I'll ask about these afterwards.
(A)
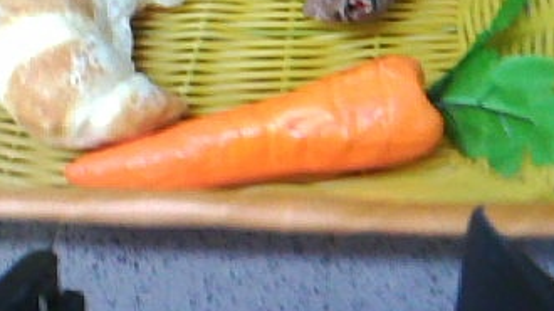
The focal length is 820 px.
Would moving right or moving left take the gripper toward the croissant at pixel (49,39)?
Left.
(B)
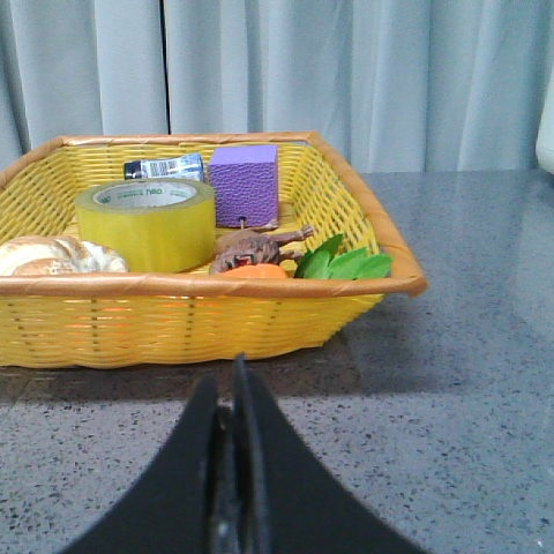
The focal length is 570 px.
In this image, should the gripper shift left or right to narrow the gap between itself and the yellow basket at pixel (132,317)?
Left.
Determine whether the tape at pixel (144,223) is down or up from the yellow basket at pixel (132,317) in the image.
Up.
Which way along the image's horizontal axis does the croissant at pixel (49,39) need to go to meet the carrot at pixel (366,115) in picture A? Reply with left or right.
Right.
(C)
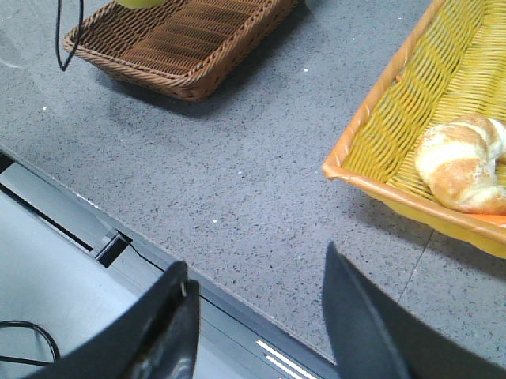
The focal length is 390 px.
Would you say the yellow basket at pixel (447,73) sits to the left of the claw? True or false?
False.
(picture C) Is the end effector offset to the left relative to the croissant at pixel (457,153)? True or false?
True.
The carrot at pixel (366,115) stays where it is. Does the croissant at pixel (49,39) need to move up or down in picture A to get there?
Down.
